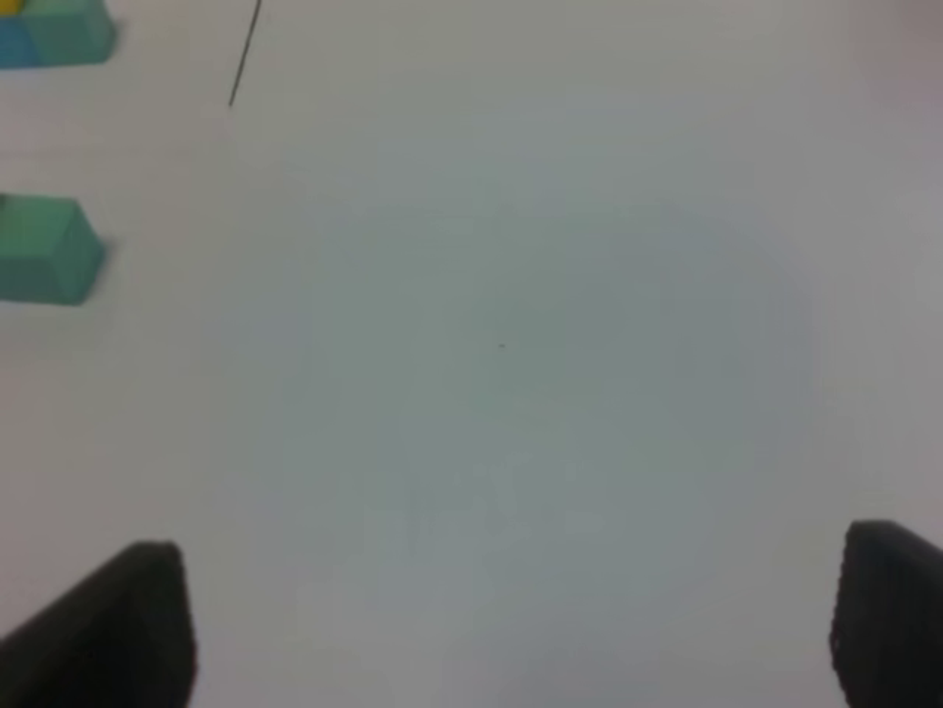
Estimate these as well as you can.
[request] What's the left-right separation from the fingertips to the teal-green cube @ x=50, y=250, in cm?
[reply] Probably 20.8 centimetres left.
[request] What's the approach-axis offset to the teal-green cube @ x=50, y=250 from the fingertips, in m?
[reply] Roughly 0.328 metres ahead of the tips.
